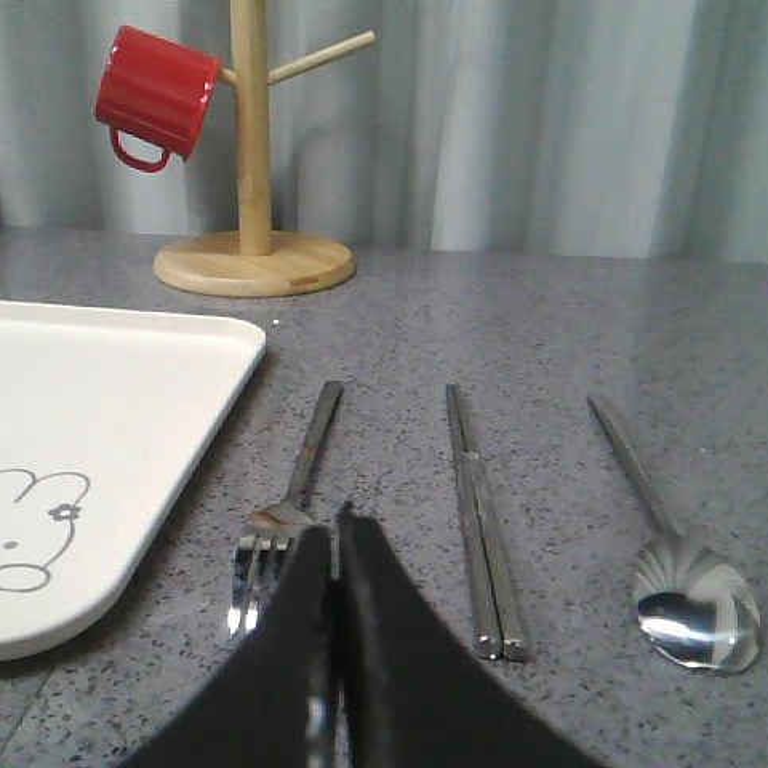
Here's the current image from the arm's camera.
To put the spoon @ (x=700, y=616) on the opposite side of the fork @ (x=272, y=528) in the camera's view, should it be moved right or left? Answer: left
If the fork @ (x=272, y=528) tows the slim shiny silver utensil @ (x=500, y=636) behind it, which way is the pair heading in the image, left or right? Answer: left
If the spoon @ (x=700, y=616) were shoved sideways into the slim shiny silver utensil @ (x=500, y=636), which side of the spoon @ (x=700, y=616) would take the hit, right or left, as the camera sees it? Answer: left
